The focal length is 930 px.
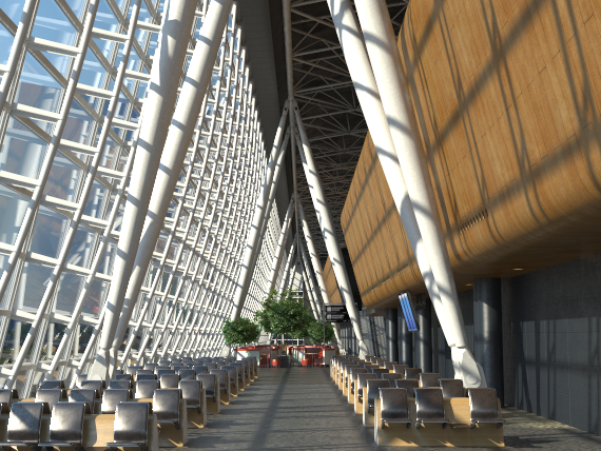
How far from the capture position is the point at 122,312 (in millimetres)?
20176

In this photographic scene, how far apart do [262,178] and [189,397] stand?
44.4 m

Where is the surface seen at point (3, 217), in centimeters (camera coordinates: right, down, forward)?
(-514, -14, 1573)

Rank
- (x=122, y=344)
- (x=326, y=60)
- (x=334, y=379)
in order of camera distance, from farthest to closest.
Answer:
(x=326, y=60) > (x=334, y=379) > (x=122, y=344)

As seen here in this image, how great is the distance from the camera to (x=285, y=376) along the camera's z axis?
3888 cm

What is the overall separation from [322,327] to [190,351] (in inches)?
628

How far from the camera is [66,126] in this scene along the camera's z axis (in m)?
18.2

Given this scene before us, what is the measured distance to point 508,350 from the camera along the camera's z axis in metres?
22.7

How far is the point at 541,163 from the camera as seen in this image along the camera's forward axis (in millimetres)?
11896

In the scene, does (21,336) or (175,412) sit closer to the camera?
(175,412)

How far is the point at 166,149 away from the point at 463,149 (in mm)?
7967

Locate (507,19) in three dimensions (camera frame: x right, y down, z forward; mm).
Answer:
(2494, -2494, 11740)

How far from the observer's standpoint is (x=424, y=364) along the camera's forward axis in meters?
34.0

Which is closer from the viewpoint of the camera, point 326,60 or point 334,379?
point 334,379

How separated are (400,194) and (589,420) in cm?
670

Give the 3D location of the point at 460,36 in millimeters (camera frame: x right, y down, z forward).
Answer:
(2338, -2789, 14213)

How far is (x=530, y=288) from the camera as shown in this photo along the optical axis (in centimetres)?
2055

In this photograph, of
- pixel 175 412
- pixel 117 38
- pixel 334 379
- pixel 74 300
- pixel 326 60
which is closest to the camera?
pixel 175 412

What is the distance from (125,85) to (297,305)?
30797mm

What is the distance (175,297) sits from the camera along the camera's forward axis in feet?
109

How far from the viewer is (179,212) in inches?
1106

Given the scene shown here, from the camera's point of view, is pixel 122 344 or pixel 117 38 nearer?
pixel 117 38

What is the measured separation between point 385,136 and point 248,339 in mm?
29970
